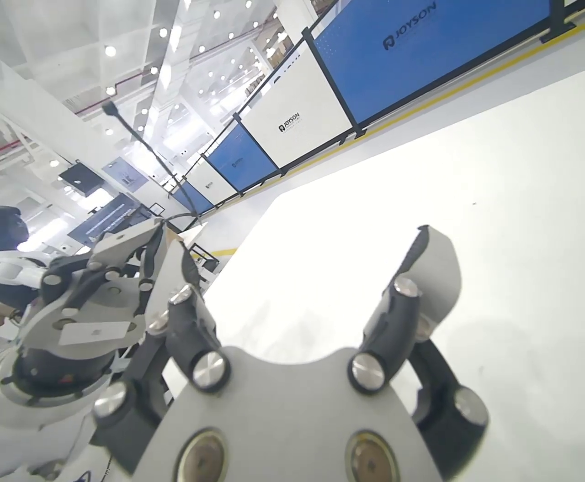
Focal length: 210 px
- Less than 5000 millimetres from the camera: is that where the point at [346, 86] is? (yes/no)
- yes
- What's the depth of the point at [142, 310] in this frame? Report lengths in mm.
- ~175 millimetres
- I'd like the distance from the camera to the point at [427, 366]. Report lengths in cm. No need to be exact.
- ~7 centimetres
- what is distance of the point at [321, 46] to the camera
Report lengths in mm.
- ~1977 millimetres
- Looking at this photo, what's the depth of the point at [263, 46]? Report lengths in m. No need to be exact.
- ~4.77 metres
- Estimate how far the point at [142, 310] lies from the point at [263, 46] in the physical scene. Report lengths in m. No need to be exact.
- ~6.35 metres
